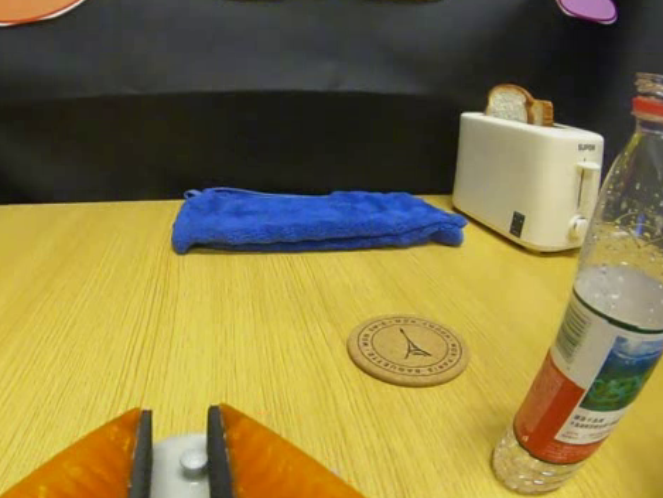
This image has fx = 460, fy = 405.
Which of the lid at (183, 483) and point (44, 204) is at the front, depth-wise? The lid at (183, 483)
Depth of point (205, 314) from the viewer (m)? 0.345 meters
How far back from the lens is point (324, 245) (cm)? 49.5 centimeters
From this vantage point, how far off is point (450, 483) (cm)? 20.0 centimeters
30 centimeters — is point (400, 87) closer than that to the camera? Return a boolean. False
